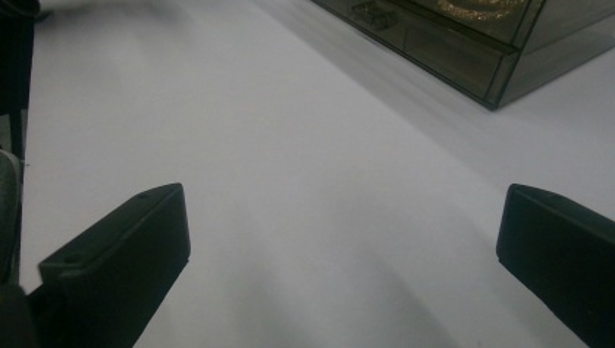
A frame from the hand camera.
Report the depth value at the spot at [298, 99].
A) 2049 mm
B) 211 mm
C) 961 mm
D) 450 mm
B
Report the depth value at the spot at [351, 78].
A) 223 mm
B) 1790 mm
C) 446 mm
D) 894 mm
A
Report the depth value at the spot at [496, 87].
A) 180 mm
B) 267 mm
A
